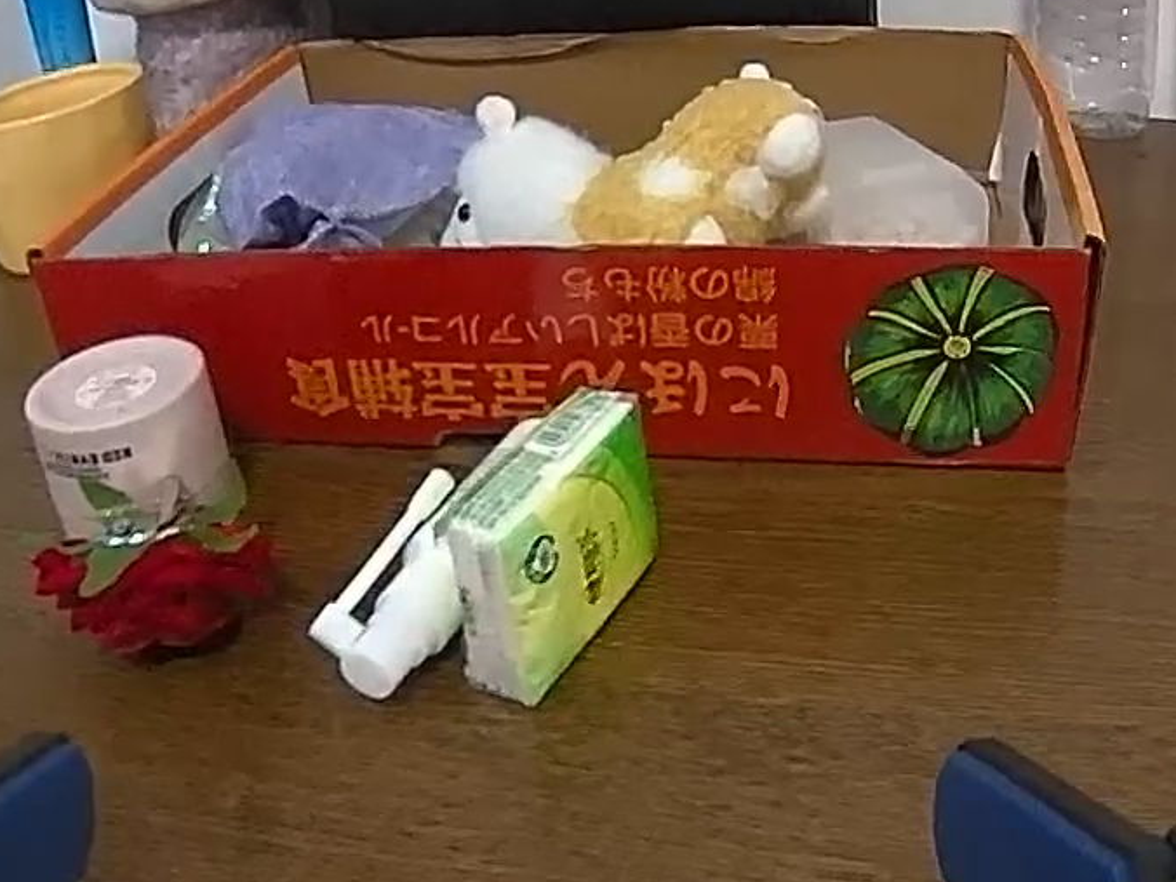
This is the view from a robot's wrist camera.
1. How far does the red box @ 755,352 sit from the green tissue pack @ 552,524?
It comes to 0.098 metres.
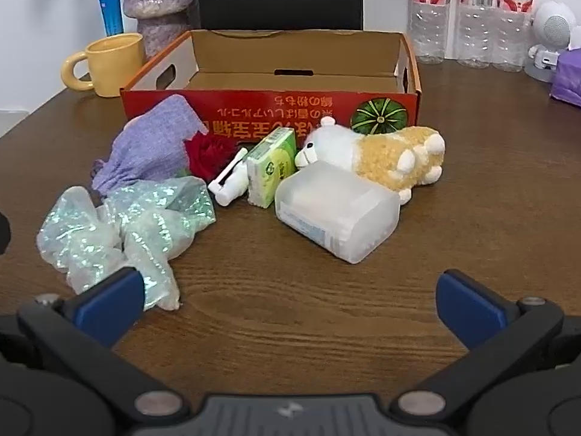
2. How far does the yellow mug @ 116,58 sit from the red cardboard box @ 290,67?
It comes to 0.267 metres.
